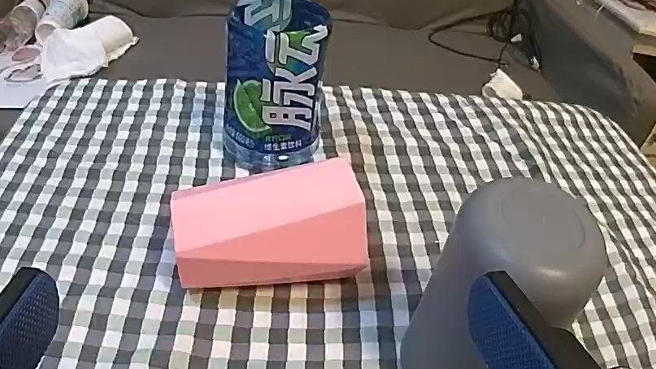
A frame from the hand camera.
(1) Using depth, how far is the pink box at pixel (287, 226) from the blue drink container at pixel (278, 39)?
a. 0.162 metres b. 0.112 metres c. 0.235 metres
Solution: b
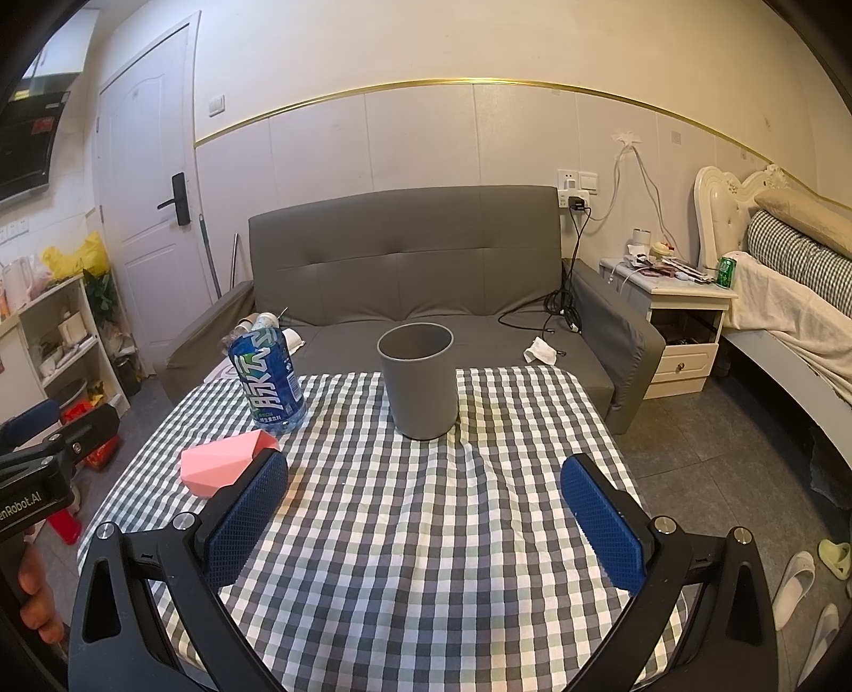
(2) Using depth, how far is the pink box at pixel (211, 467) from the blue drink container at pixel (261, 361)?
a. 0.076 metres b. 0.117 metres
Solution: b
